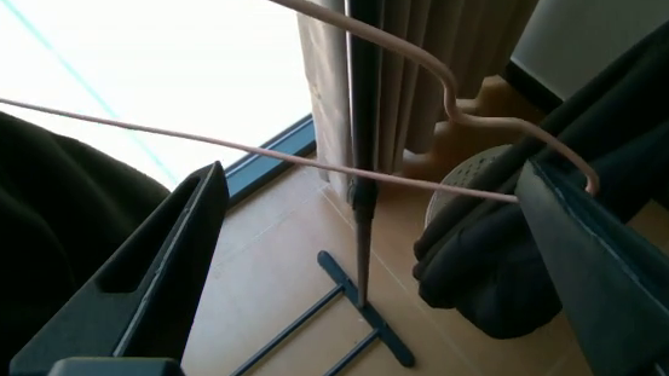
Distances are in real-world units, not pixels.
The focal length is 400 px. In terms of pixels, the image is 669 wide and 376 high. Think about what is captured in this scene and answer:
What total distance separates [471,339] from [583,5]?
3.357 ft

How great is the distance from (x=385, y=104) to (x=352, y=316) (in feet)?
2.033

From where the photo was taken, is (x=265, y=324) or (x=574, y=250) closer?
(x=574, y=250)

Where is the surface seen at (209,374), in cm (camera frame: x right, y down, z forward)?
(-35.3, 52.9, 110.8)

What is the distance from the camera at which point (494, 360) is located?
1.071 m

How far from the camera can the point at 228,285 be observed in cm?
122.5

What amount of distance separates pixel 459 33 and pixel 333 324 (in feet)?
2.856

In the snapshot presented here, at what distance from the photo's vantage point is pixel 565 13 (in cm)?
117.4

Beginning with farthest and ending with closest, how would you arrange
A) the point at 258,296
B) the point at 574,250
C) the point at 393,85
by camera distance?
the point at 258,296 > the point at 393,85 > the point at 574,250

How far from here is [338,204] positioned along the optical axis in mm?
1338

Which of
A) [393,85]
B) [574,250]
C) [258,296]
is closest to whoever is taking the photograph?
[574,250]

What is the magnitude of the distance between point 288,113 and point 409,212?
1.821ft

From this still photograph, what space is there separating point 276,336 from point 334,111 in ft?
2.191

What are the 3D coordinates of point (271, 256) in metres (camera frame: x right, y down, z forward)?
(-0.203, 0.222, 1.262)

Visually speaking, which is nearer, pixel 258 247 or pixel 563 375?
pixel 563 375

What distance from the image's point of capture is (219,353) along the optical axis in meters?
1.131

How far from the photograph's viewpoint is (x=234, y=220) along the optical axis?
1.334 meters

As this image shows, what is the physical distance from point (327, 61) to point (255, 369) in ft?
2.812

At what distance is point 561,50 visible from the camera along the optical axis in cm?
124.9

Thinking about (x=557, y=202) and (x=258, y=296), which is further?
(x=258, y=296)

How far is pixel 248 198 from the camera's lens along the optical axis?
137.2cm

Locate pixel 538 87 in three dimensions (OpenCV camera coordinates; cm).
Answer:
(73.8, -36.3, 139.5)

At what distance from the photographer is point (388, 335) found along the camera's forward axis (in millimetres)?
1100
